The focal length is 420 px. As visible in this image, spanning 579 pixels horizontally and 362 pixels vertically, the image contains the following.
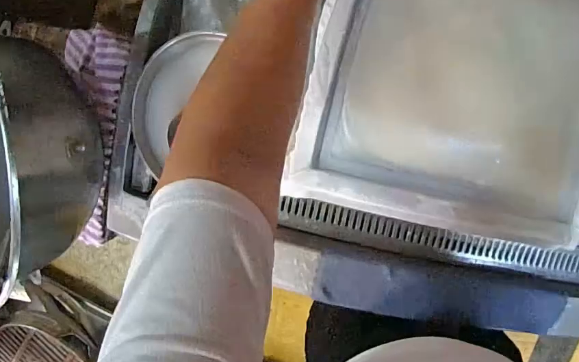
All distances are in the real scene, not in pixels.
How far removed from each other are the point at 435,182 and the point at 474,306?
21.8cm

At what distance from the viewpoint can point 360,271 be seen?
1.915ft

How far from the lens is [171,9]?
1.980 feet

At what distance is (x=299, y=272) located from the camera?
0.612m

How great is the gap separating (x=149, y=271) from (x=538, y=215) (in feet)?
1.562

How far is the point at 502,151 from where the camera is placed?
0.484m

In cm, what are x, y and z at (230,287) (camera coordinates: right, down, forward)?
(-3.6, 6.0, 23.6)

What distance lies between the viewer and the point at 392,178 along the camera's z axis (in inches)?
19.46

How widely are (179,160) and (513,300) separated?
0.517 meters

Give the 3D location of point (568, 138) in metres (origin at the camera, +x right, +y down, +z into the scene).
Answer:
(0.360, -0.051, 0.461)

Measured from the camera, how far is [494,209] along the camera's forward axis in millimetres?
490

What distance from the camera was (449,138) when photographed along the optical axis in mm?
493

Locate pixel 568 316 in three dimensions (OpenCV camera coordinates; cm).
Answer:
(43.5, 23.9, 55.4)

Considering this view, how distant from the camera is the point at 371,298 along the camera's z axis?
1.920 feet

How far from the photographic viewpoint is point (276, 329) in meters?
1.555
